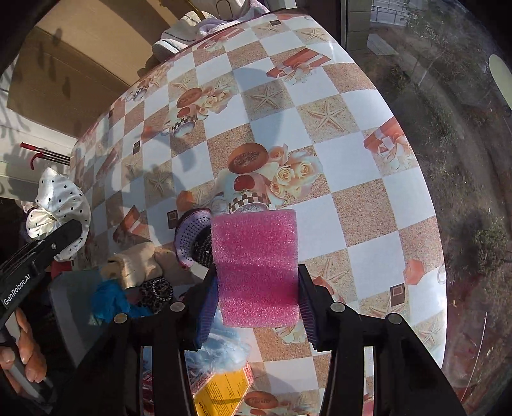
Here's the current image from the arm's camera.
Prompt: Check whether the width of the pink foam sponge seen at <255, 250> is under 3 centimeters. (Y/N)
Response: N

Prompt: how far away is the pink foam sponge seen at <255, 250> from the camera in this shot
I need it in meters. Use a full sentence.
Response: The pink foam sponge seen at <255, 250> is at a depth of 0.105 meters.

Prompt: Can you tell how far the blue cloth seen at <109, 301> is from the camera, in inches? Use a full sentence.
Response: Along the camera's viewing axis, the blue cloth seen at <109, 301> is 6.9 inches out.

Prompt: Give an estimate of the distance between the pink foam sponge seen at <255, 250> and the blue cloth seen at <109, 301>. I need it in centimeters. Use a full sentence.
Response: The pink foam sponge seen at <255, 250> and the blue cloth seen at <109, 301> are 21.2 centimeters apart.

